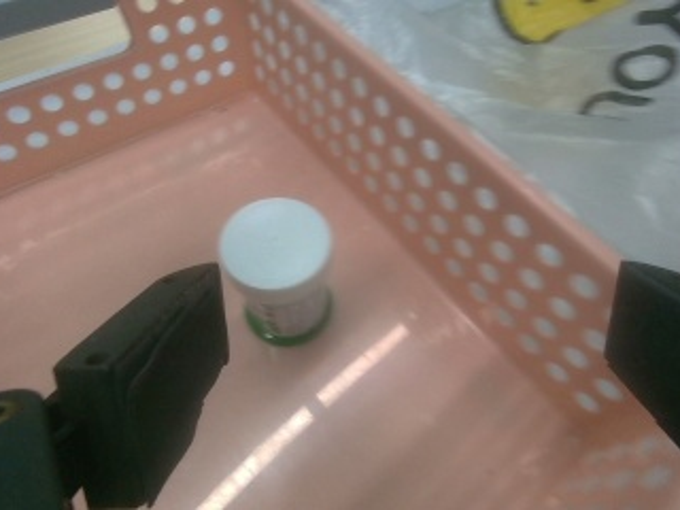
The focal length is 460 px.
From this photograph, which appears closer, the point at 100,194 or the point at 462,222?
the point at 462,222

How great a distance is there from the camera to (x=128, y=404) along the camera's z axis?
62 millimetres

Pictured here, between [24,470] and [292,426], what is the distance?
14.9cm

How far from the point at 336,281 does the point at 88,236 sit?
125mm

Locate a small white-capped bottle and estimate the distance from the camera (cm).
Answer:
(275,264), 16.5 cm

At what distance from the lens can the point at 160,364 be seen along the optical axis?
7.0 centimetres

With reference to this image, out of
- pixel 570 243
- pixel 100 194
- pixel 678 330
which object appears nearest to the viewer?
pixel 678 330

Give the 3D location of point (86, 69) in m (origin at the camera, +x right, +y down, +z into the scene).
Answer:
(-0.124, -0.091, 0.233)

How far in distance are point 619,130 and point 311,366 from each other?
238 mm

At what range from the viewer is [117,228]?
0.784ft

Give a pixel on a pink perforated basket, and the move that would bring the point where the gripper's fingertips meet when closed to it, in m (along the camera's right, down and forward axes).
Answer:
(432, 200), offset (0.022, -0.030, 0.080)

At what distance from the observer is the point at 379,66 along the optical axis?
0.184 m

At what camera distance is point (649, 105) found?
11.39 inches

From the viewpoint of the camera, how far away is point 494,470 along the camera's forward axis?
180mm

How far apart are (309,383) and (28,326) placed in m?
0.127

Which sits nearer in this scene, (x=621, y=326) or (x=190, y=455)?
(x=621, y=326)

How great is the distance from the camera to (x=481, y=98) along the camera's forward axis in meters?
0.287

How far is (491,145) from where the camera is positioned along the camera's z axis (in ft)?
0.886

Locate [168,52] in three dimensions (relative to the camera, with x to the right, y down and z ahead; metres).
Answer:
(-0.090, -0.107, 0.250)
